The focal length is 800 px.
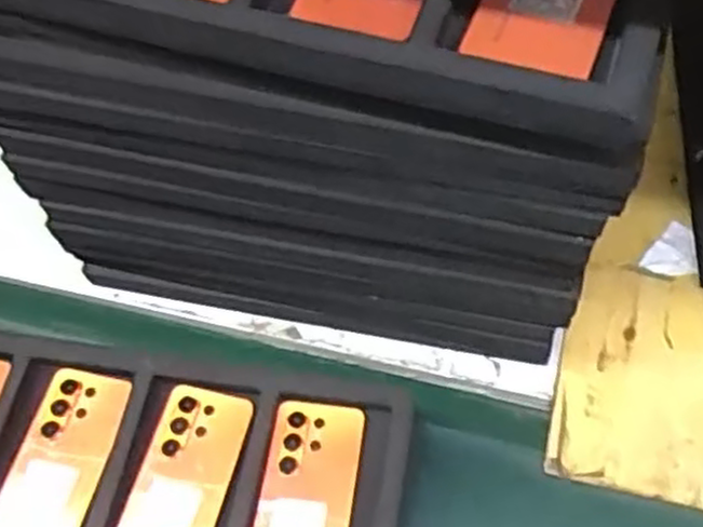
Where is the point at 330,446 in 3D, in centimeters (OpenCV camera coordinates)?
(-1.7, 15.7, 69.3)

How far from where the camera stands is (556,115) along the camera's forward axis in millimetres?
439

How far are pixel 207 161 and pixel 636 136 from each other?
313 millimetres

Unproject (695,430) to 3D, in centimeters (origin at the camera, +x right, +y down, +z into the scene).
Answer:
(32.8, 15.9, 74.9)

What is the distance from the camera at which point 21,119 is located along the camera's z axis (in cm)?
62.2

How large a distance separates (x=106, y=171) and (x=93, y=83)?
116mm

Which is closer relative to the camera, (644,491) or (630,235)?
(644,491)

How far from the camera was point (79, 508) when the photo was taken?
0.699 meters

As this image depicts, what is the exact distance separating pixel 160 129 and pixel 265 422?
0.274m

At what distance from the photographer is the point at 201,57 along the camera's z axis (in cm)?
50.9

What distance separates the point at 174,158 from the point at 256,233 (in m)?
0.102

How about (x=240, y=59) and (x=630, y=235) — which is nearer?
(x=240, y=59)

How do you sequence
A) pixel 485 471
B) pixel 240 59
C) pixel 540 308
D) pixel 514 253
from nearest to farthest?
pixel 240 59 < pixel 514 253 < pixel 540 308 < pixel 485 471

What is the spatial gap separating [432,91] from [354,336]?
1.329 ft

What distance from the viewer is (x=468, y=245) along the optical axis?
23.83 inches

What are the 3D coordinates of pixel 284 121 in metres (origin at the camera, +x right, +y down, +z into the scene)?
(-0.044, -0.095, 0.538)

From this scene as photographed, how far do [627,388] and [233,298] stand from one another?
40.1cm

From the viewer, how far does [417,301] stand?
0.717 metres

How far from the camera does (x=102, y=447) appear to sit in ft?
2.367

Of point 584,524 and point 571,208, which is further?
point 584,524

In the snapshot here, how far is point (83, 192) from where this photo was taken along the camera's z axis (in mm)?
702

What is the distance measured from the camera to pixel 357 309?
759 millimetres

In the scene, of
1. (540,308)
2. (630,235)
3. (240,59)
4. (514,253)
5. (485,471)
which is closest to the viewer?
(240,59)
